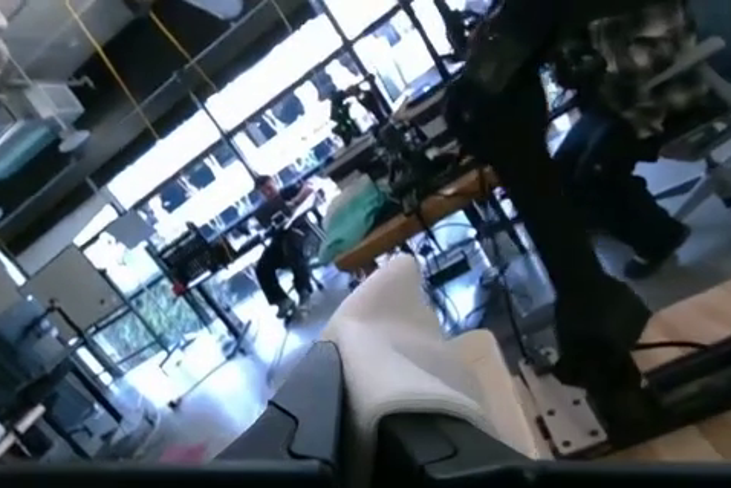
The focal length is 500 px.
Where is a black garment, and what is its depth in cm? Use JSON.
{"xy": [600, 153], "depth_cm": 190.8}
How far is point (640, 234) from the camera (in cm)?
205.5
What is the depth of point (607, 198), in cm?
205.1
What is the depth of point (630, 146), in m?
1.87
